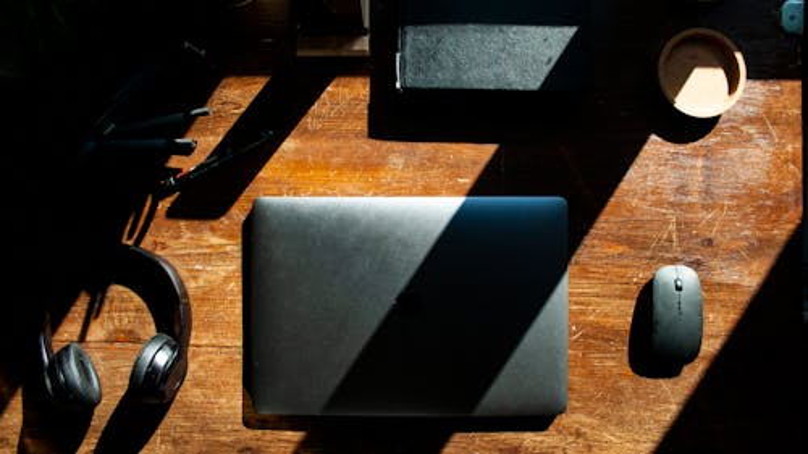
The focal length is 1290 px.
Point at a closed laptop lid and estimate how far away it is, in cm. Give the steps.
Pixel: (406, 304)
Edges: (244, 304), (564, 307)
Size in the image = √((564 - 244)² + (307 - 304)²) = 320 px
True size ≈ 31.8 cm
Depth = focal length · true size / size in the image = 1290 · 31.8 / 320 = 128.2 cm
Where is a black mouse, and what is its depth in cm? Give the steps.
Pixel: (676, 315)
Edges: (676, 364), (677, 265)
Size in the image = √((677 - 676)² + (364 - 265)²) = 99 px
True size ≈ 9.8 cm
Depth = focal length · true size / size in the image = 1290 · 9.8 / 99 = 127.7 cm
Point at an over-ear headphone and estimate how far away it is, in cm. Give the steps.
Pixel: (152, 354)
Edges: (65, 403), (181, 281)
Size in the image = √((181 - 65)² + (403 - 281)²) = 168 px
True size ≈ 16.9 cm
Depth = focal length · true size / size in the image = 1290 · 16.9 / 168 = 129.8 cm
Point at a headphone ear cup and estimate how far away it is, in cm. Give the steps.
Pixel: (157, 370)
Edges: (151, 399), (165, 335)
Size in the image = √((165 - 151)² + (399 - 335)²) = 66 px
True size ≈ 6.5 cm
Depth = focal length · true size / size in the image = 1290 · 6.5 / 66 = 127.0 cm
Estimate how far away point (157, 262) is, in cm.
131.9
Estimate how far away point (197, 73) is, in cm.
133.9
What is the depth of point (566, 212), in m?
1.284
